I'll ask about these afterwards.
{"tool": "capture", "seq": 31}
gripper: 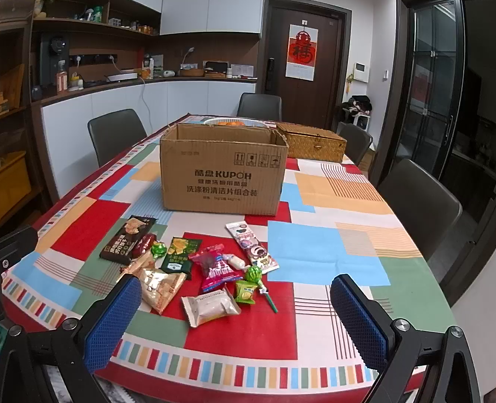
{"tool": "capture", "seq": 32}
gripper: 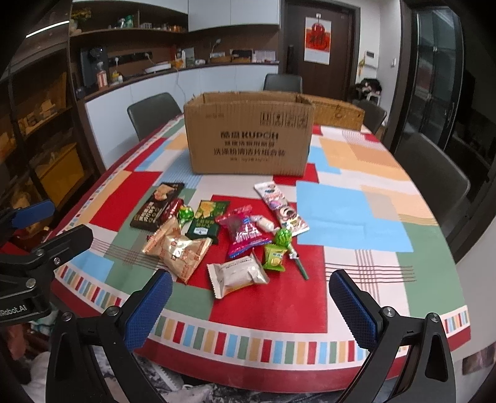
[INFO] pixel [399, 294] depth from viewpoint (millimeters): 196
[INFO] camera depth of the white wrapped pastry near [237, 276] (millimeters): 207
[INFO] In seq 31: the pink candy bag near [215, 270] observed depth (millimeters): 304
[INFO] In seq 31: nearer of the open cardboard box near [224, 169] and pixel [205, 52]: open cardboard box near [224, 169]
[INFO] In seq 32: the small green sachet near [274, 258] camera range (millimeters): 235
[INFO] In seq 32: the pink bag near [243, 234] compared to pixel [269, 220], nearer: pink bag near [243, 234]
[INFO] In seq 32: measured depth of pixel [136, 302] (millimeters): 73
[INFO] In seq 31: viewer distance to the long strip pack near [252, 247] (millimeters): 376
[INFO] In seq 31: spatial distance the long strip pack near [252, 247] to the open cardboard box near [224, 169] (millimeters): 148
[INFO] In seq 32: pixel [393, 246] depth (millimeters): 256
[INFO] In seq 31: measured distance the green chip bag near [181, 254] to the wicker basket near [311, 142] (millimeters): 634
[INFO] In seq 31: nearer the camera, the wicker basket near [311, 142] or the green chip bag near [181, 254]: green chip bag
